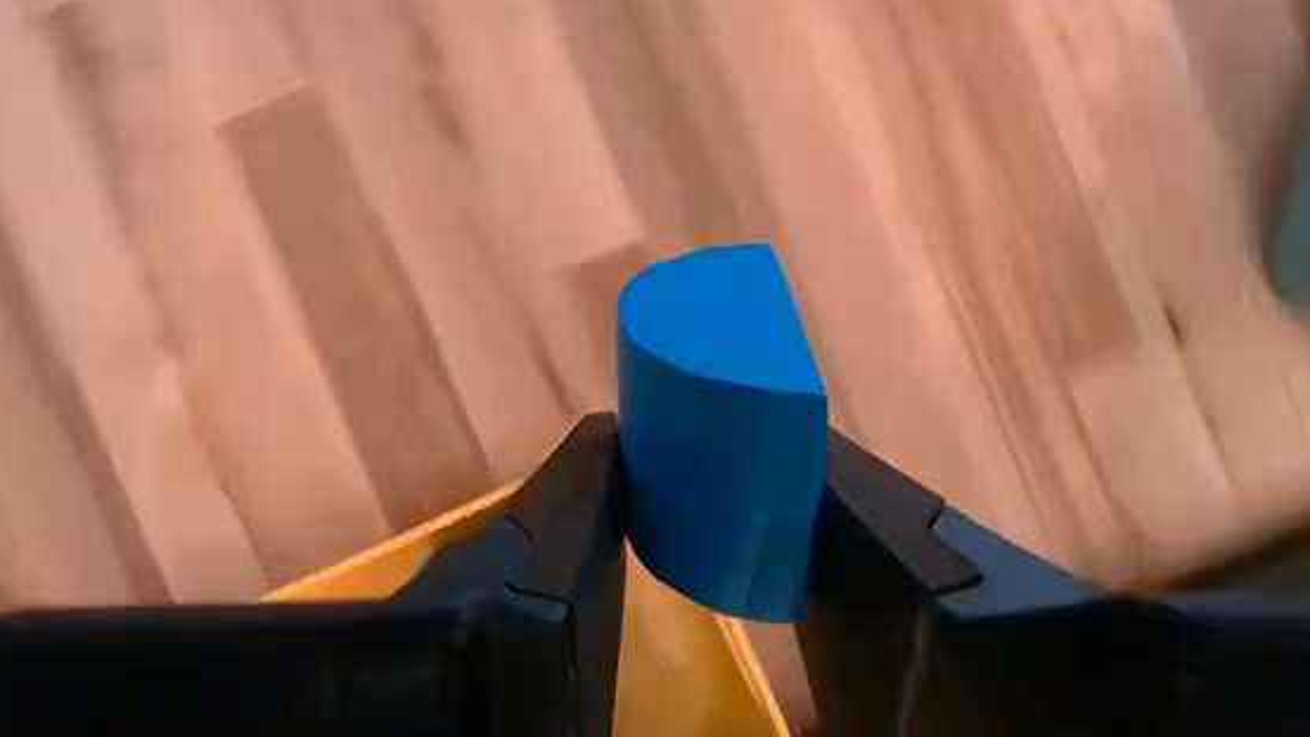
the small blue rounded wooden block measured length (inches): 1.9
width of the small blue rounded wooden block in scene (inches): 0.9
